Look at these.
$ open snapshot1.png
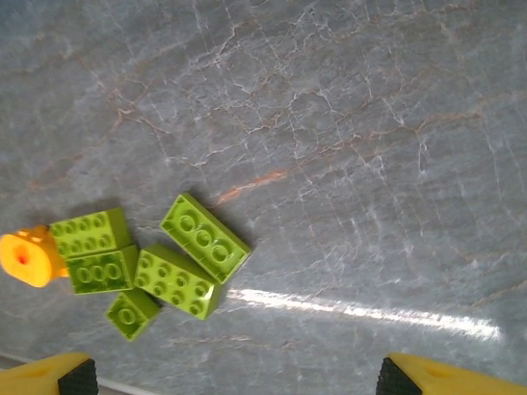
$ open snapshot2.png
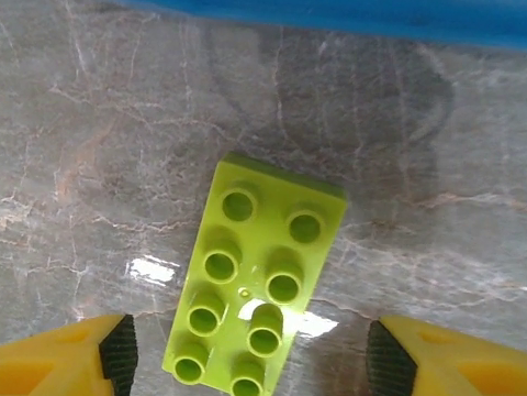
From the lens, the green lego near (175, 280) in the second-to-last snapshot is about 27.1 centimetres away.
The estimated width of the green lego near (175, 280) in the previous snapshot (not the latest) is 3.7 centimetres.
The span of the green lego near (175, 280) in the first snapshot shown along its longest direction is 6.7 centimetres.
